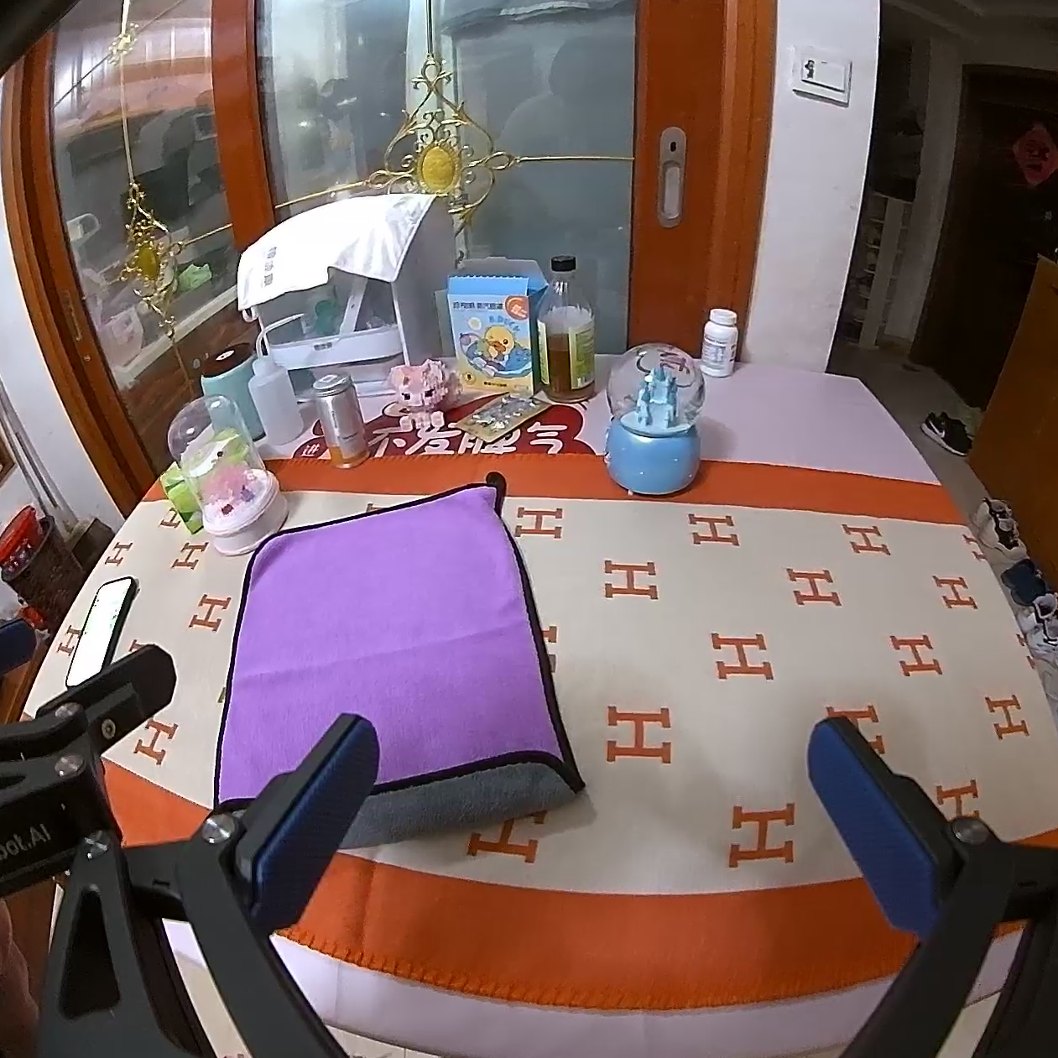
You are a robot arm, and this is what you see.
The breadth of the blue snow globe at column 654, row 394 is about 0.088 meters.
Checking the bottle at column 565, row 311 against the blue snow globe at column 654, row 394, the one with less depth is the blue snow globe.
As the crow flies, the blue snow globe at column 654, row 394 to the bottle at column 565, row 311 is 0.210 meters.
